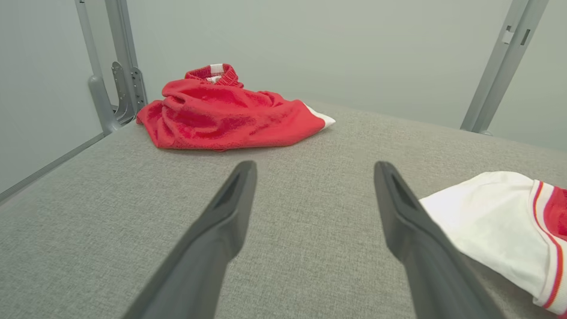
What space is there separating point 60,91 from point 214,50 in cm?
35.0

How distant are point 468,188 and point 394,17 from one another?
0.437 meters

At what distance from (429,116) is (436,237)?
25.27 inches

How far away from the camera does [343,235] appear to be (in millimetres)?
243

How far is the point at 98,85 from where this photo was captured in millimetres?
746

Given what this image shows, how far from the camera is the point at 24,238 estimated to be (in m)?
0.231

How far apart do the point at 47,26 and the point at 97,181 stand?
1.725ft

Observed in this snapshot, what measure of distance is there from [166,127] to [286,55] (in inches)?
16.07

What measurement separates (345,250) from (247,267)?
0.253ft

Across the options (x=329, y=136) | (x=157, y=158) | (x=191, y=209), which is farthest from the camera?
(x=329, y=136)

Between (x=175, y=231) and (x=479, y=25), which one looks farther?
(x=479, y=25)

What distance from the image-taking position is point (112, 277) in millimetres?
212

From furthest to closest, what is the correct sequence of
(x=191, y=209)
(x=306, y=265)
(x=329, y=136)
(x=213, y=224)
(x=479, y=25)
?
1. (x=479, y=25)
2. (x=329, y=136)
3. (x=191, y=209)
4. (x=306, y=265)
5. (x=213, y=224)

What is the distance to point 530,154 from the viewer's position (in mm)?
364

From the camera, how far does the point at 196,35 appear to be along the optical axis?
71.1 cm

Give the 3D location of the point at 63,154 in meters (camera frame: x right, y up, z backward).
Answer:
(-0.516, 0.011, -0.712)

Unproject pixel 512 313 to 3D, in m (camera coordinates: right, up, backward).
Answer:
(0.164, -0.111, -0.193)

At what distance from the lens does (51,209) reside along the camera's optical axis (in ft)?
0.843

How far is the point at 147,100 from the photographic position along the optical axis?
34.14 inches

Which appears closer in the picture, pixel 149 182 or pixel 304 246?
pixel 304 246

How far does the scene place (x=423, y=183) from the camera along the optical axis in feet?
0.990

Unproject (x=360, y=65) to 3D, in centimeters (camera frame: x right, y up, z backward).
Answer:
(16.8, 20.6, -62.7)

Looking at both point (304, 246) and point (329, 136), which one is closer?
point (304, 246)
